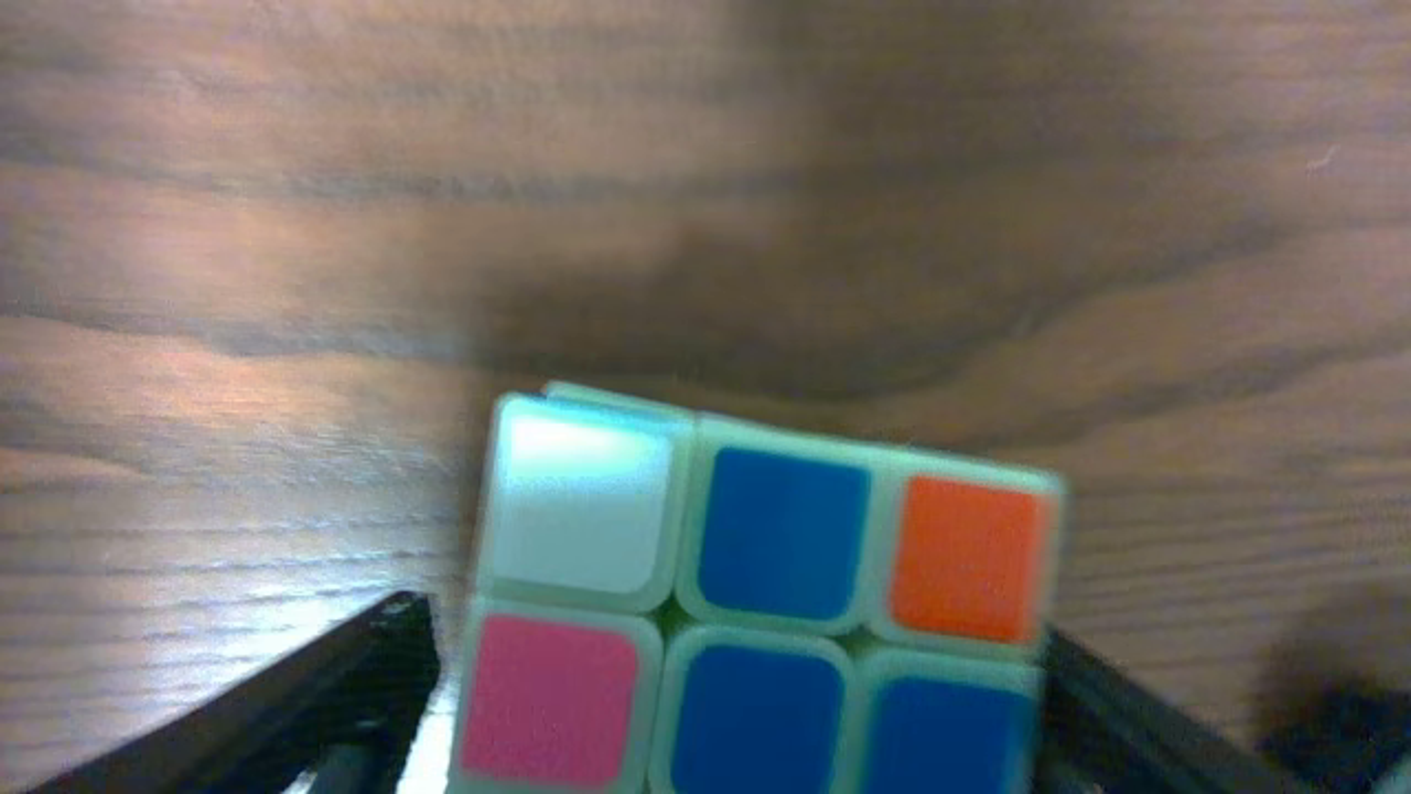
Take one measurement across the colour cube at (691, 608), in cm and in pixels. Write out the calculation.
True size ≈ 5.4 cm
Edge pixels: (476, 584), (1041, 649)
Size in the image = √((1041 - 476)² + (649 - 584)²) = 569 px
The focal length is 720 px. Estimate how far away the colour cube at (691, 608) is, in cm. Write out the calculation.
Depth = focal length × true size / size in the image = 720 × 5.4 / 569 = 6.8 cm
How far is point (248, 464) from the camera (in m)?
0.12
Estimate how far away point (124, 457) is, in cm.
11.4
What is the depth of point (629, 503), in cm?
6.4
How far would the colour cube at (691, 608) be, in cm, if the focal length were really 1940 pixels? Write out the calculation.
Depth = focal length × true size / size in the image = 1940 × 5.4 / 569 = 18.4 cm
